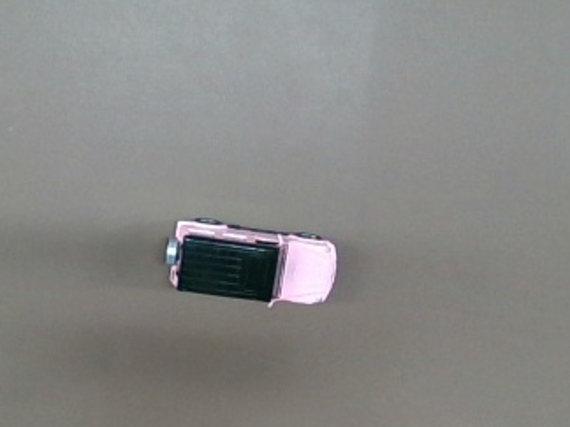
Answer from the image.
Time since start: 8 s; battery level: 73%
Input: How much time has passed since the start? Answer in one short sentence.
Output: 8 seconds have passed since the start.
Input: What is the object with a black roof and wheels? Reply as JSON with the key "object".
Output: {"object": "toy car"}
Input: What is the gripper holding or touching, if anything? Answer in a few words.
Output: Nothing that can be seen.
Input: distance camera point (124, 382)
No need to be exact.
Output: around 54 cm
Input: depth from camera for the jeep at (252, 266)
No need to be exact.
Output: around 49 cm
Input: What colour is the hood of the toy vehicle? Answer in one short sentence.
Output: The hood is pink.
